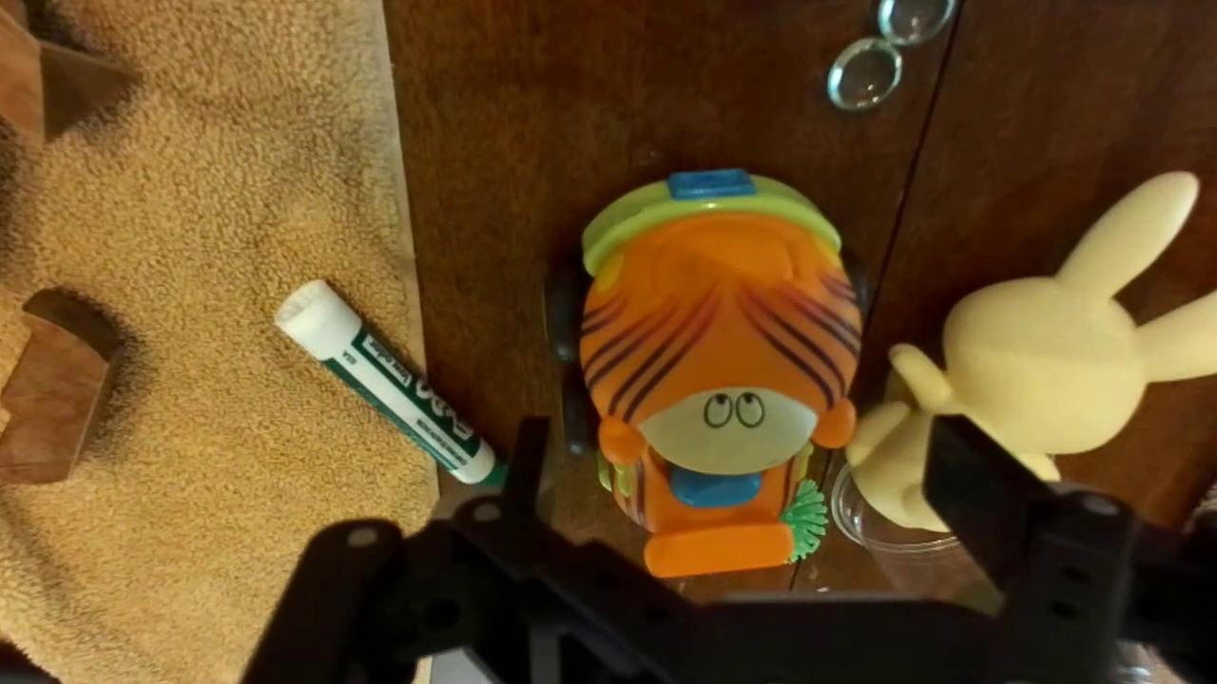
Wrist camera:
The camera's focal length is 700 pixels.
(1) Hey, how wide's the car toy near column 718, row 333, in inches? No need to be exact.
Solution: I'd say 3 inches.
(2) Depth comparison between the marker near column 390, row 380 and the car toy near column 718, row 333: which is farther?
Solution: The marker, it's more distant.
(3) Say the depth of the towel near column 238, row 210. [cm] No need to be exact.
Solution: The towel near column 238, row 210 sits about 20 centimetres away.
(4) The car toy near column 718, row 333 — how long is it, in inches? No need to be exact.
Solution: It comes to about 5 inches.
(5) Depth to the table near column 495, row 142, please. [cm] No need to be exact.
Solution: The table near column 495, row 142 sits about 19 centimetres away.
